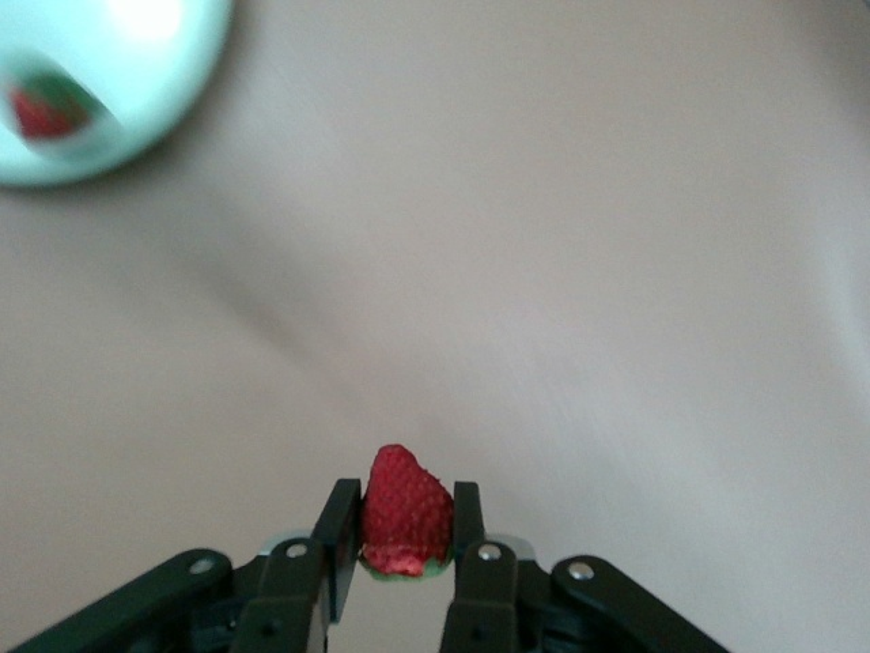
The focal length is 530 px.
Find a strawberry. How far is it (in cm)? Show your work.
Location: (405, 504)
Endpoints: (404, 574), (411, 453)
Span in the image = √((411 - 404)² + (574 - 453)²) = 121 px
Real span ≈ 3.4 cm
Depth = focal length × real span / span in the image = 530 × 3.4 / 121 = 14.9 cm
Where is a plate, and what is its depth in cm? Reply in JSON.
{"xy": [143, 55], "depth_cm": 23.9}
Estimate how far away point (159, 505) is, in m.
0.285
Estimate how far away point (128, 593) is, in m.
0.100
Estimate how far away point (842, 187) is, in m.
0.296
